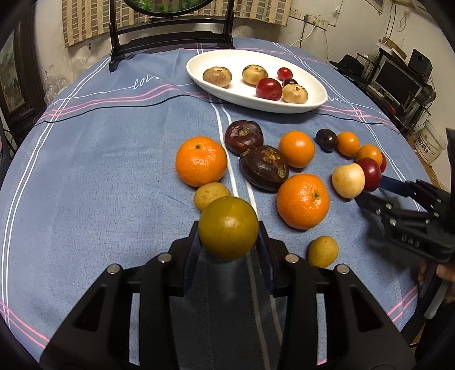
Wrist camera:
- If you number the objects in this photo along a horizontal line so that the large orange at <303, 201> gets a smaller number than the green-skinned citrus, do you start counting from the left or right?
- Right
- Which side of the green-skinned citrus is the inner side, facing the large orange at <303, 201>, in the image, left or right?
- Right
